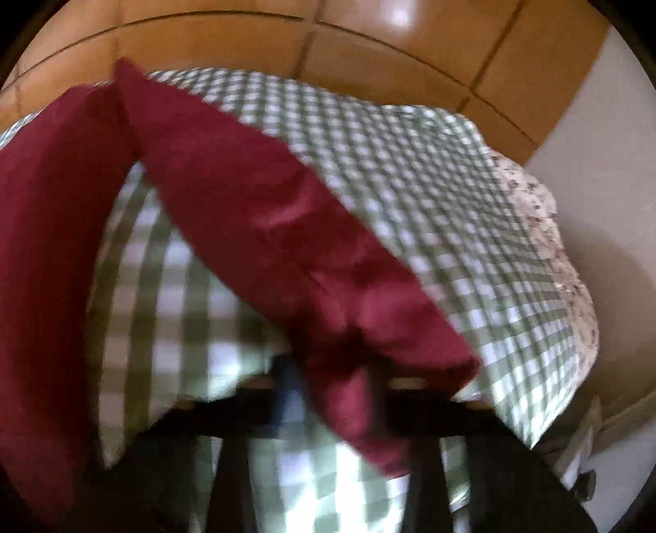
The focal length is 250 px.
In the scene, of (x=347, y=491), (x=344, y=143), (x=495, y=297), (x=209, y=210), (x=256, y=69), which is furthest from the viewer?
(x=256, y=69)

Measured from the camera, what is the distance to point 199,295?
0.377ft

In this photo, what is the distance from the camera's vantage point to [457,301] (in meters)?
0.190

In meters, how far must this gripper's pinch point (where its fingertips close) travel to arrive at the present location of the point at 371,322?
0.025

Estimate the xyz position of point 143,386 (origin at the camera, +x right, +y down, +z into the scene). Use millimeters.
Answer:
(-80, 48, 80)

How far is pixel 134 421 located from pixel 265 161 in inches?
7.21

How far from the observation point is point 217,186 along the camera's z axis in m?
0.148

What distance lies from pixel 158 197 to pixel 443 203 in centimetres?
29.0

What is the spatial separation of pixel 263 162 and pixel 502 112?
0.709 meters

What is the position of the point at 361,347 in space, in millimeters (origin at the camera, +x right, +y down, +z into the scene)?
(17, 37, 127)

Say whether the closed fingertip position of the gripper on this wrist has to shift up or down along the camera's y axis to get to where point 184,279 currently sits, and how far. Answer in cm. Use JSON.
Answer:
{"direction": "up", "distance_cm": 3.5}

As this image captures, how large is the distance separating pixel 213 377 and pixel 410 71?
602 mm

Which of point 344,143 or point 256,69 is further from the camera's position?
point 256,69

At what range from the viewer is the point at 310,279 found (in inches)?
5.40

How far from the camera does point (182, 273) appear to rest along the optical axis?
0.117 m

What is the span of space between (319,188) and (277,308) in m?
0.096

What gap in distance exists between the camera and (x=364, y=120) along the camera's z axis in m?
0.323

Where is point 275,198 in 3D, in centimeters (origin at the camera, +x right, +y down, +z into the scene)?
(-3.4, -5.1, 15.8)

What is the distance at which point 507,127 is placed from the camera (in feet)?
1.641

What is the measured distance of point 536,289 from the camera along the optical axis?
254mm

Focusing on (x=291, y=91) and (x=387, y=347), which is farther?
(x=291, y=91)

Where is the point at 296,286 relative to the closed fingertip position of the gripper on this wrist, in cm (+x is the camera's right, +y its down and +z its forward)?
(-1.8, -3.1, 0.4)

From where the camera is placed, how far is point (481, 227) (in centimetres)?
27.6

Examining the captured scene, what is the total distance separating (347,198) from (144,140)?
0.188 meters

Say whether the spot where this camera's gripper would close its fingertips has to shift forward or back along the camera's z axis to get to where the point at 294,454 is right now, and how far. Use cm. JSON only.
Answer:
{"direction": "back", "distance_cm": 2.9}

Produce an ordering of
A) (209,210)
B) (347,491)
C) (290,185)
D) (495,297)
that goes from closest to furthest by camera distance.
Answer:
(347,491), (209,210), (290,185), (495,297)

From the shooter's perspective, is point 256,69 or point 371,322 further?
point 256,69
